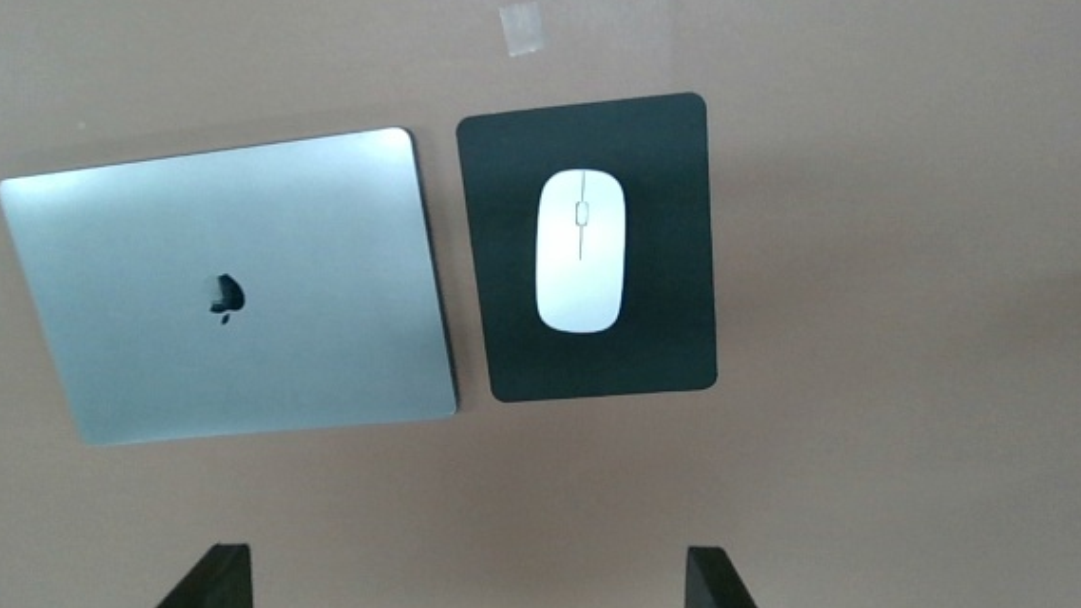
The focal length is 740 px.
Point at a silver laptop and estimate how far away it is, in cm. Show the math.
Position in the image: (247, 287)
Edge pixels: (208, 152), (245, 433)
Size in pixels = √((245 − 208)² + (433 − 152)²) = 283 px
Physical size ≈ 21.1 cm
Distance = focal length × physical size ÷ size in pixels = 740 × 21.1 ÷ 283 = 55.2 cm
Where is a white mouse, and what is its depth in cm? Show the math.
Position in the image: (580, 215)
Edge pixels: (580, 170), (580, 333)
Size in pixels = 333 − 170 = 163 px
Physical size ≈ 11.2 cm
Distance = focal length × physical size ÷ size in pixels = 740 × 11.2 ÷ 163 = 50.8 cm
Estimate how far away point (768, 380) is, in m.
0.522
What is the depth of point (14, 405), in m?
0.578
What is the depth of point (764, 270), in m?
0.500
